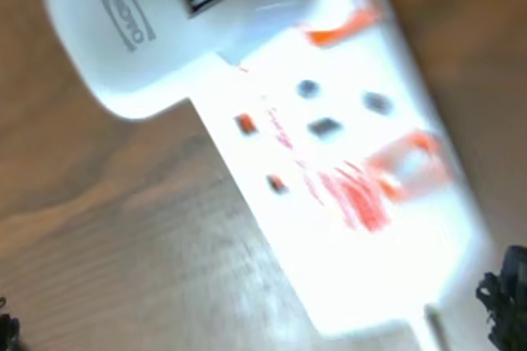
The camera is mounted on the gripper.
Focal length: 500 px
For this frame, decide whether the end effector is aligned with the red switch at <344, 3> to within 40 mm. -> nope
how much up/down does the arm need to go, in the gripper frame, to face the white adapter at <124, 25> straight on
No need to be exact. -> 41 mm up in the wrist view.
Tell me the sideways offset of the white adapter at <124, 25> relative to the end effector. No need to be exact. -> 26 mm left or so.
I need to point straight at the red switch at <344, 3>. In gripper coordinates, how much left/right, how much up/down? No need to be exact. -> Move the gripper 34 mm right and 42 mm up.
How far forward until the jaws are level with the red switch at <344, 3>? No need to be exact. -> I'd say 77 mm.
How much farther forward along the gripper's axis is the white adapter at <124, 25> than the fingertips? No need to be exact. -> The white adapter at <124, 25> is 54 mm ahead.
